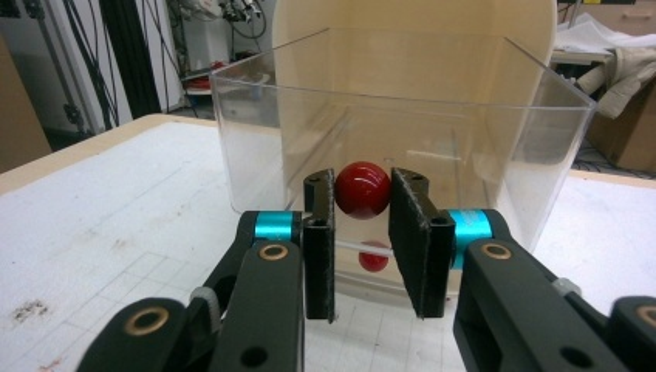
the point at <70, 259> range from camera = 27.0cm
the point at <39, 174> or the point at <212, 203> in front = the point at <212, 203>
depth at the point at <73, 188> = 36.6cm
